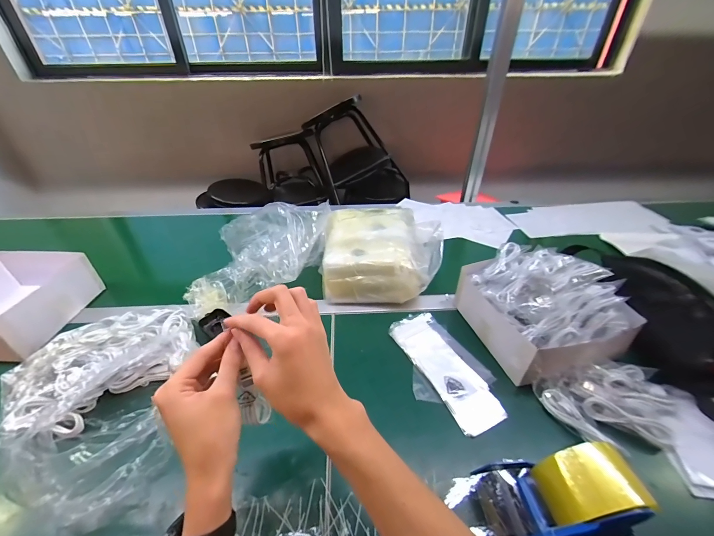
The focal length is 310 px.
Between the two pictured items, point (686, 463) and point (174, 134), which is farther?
point (174, 134)

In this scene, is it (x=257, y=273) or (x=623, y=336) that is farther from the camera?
(x=257, y=273)

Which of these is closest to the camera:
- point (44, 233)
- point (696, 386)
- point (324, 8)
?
point (696, 386)

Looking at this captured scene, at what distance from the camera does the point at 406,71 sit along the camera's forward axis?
1607 mm

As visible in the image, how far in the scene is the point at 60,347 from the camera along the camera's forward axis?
459 millimetres

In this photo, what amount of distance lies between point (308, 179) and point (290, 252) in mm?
1064

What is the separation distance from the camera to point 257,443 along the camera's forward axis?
1.439 feet

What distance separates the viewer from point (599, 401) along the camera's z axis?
1.441ft

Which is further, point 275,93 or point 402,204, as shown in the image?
point 275,93

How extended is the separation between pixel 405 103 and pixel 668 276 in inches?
54.49

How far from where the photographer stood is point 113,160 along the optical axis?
2.022 meters

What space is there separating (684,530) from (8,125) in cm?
286.1

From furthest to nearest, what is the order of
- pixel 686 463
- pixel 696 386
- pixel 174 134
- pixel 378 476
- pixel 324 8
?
pixel 174 134
pixel 324 8
pixel 696 386
pixel 686 463
pixel 378 476

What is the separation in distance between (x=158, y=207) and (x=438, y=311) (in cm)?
233.1

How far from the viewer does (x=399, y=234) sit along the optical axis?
639 millimetres

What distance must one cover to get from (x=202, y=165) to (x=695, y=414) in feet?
8.257

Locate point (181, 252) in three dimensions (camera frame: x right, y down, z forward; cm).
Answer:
(-135.2, -11.6, 239.2)

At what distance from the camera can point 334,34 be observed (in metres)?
1.497

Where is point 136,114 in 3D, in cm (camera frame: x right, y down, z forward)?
(-136.1, -94.5, 191.4)

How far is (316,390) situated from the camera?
0.917 ft

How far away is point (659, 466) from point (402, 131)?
1640 millimetres

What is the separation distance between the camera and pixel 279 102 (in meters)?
1.918

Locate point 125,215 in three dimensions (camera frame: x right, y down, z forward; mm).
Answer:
(-1622, -365, 2175)
